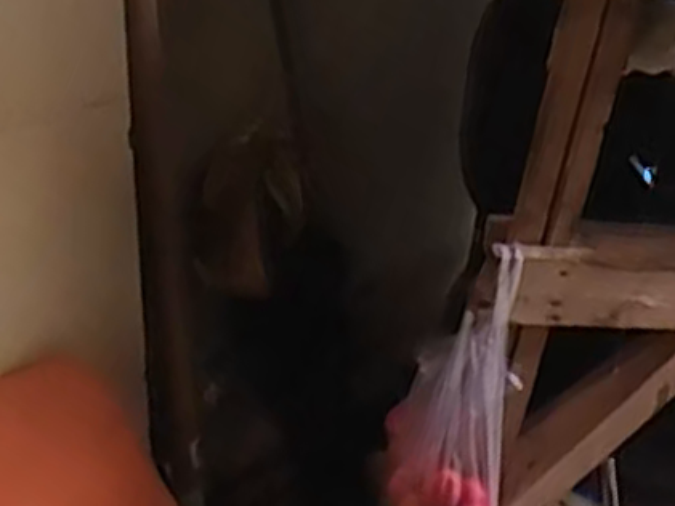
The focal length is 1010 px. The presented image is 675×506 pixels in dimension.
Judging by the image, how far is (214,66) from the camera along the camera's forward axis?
1337mm

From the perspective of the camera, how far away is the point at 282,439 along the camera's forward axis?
64.77 inches

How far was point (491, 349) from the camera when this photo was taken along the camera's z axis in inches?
41.96

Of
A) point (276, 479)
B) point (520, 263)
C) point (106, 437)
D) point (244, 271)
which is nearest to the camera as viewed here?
point (520, 263)

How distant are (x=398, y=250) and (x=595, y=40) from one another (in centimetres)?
72.0

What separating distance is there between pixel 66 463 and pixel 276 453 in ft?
1.546

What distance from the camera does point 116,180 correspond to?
1.199 metres

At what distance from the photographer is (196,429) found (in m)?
1.586

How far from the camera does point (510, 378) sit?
1101mm

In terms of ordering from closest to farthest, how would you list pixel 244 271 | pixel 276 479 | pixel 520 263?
pixel 520 263
pixel 244 271
pixel 276 479

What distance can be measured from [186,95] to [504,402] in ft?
1.892

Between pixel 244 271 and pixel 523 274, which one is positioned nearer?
pixel 523 274

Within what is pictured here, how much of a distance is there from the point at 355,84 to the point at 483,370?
0.558 meters

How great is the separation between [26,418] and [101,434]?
99mm

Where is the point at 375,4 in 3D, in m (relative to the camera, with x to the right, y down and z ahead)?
(0.054, -0.350, 1.423)

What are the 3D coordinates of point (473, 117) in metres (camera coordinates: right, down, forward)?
(0.205, -0.204, 1.526)

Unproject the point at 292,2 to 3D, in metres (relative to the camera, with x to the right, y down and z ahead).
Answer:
(-0.061, -0.340, 1.370)

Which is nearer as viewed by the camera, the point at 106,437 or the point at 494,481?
the point at 494,481

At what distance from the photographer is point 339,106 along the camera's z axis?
1.478 m

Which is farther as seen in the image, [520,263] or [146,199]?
[146,199]

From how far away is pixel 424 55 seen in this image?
150.9cm

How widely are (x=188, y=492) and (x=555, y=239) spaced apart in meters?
0.848

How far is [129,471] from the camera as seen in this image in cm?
128.8
